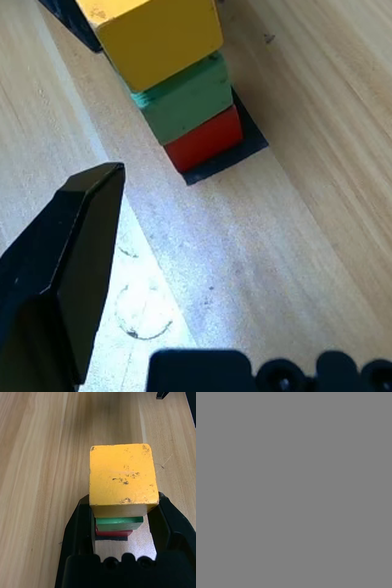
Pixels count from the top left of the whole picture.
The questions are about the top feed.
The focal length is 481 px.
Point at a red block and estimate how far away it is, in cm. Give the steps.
Location: (201, 136)
Edge pixels: (173, 161), (240, 122)
Size in pixels = √((240 - 173)² + (161 - 122)²) = 78 px
Physical size ≈ 4.0 cm
Distance = focal length · physical size / size in pixels = 481 · 4.0 / 78 = 24.7 cm
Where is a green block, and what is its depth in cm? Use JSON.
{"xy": [189, 98], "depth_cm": 20.4}
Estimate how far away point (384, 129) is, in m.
0.254
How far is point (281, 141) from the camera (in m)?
0.261
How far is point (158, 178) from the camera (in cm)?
26.2
